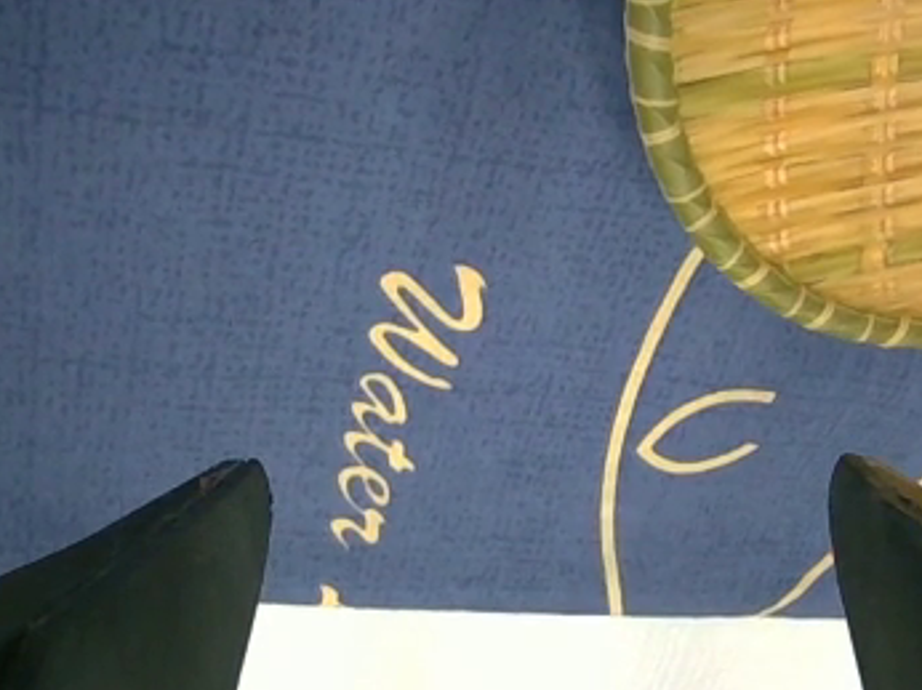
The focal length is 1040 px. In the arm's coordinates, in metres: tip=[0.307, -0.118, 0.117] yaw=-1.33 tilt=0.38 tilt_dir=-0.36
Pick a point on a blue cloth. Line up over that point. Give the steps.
Blue cloth: at (195, 30)
Going straight down, the gripper lands at: (451, 207)
Gap right in the picture ≈ -0.048 m
Gap up in the picture ≈ 0.043 m
Picture right, in the arm's axes = (cos(yaw), sin(yaw)) = (cos(-1.33), sin(-1.33)) = (0.238, -0.971)
Picture up, in the arm's axes = (-sin(yaw), cos(yaw)) = (0.971, 0.238)
Move = gap right · picture right + gap up · picture up = -0.048 · (0.238, -0.971) + 0.043 · (0.971, 0.238) = (0.030, 0.057) m
Target = tip + move = (0.307, -0.118) + (0.030, 0.057) = (0.337, -0.061) m
Length of the move = √(0.030² + 0.057²) = 0.064 m
Already lined up (within 0.02 m)? 0.064 ≥ 0.02, so no
